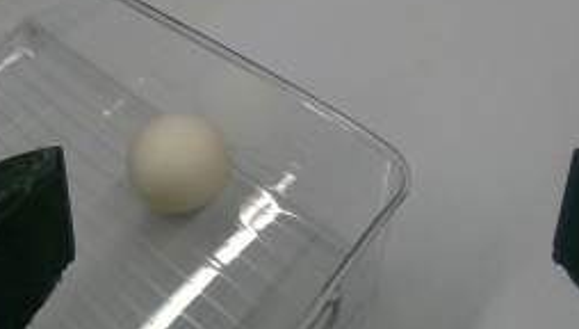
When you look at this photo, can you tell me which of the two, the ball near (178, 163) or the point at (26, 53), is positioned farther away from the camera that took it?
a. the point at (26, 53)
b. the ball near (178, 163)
a
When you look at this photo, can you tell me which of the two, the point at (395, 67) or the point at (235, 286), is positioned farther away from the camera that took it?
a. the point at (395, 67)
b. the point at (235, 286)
a
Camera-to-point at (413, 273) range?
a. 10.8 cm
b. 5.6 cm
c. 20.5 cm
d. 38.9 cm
c
